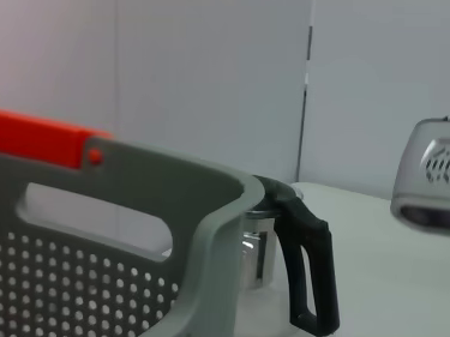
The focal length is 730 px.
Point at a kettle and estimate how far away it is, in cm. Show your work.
Pixel: (269, 316)
Endpoints: (286, 185), (286, 336)
Apparent size = 336 − 185 = 151 px
True size ≈ 12.9 cm
Depth = focal length × true size / apparent size = 730 × 12.9 / 151 = 62.4 cm
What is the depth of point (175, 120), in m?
0.72
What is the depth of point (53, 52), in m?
0.56
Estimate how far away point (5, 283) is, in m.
0.46
